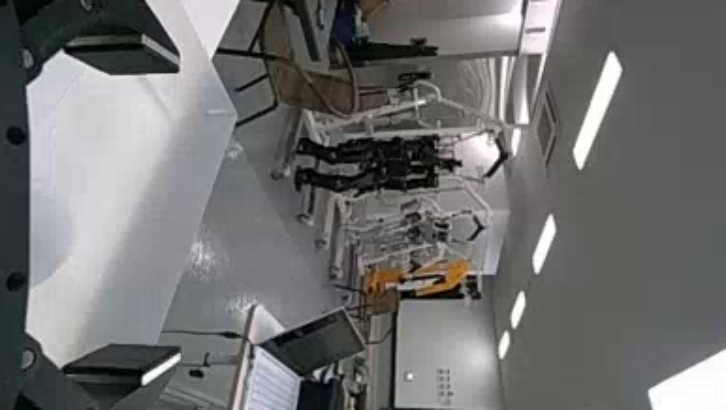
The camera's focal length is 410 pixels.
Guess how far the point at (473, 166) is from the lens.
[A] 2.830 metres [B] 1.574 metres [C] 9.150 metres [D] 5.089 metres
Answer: D
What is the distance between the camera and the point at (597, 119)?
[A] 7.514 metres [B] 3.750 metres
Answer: B
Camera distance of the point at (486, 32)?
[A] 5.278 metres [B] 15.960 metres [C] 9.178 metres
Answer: A
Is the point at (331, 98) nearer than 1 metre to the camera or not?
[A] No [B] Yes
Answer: A
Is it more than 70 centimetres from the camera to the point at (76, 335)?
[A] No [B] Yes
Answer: A
